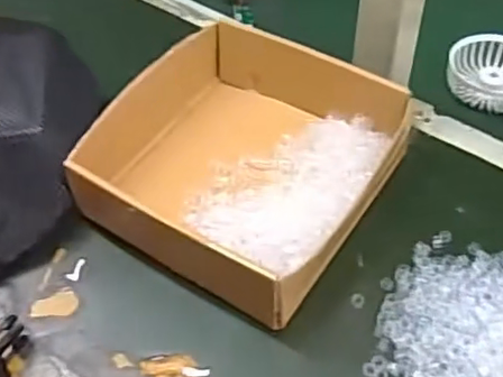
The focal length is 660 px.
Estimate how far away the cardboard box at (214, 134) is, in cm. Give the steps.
Opposite edges: (131, 81), (357, 225)
Actual size ≈ 21.6 cm
Apparent size = sqrt((357 - 131)^2 + (225 - 81)^2) = 268 px
Distance from the camera = focal length * actual size / apparent size = 660 * 21.6 / 268 = 53.2 cm
